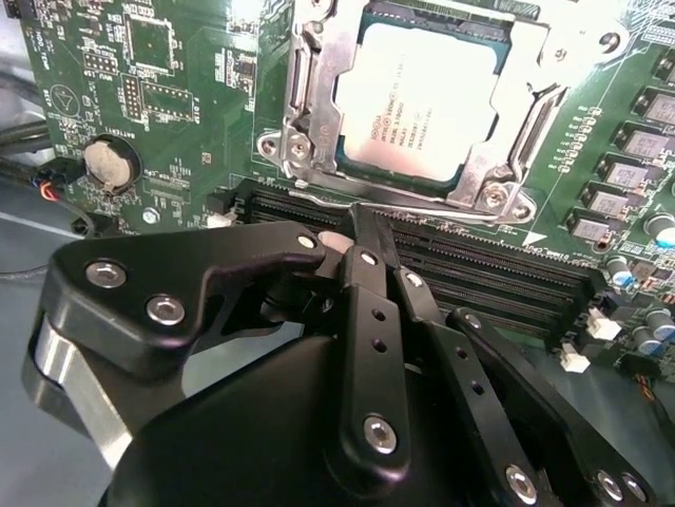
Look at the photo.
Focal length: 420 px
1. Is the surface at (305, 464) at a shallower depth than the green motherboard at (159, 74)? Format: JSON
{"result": true}
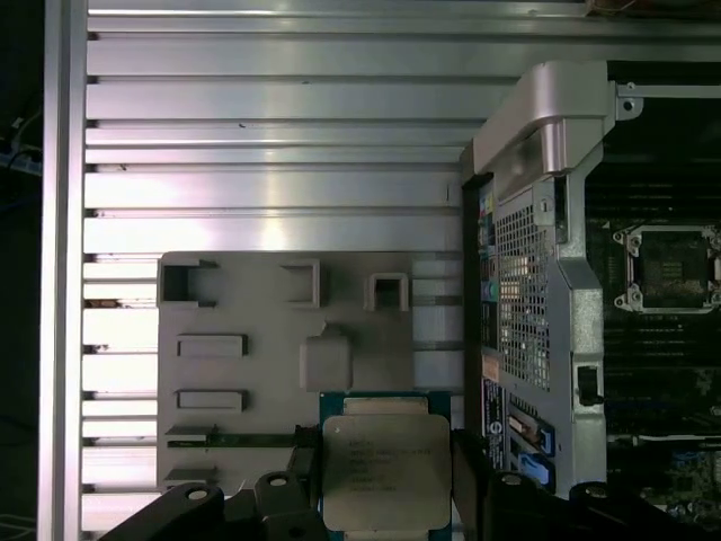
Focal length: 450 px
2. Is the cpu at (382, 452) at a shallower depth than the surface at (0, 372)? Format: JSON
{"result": true}
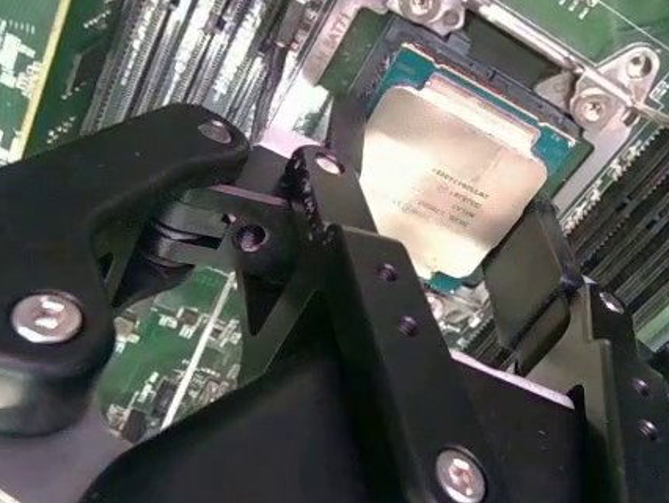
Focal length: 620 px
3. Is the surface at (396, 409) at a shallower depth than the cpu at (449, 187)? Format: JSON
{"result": true}
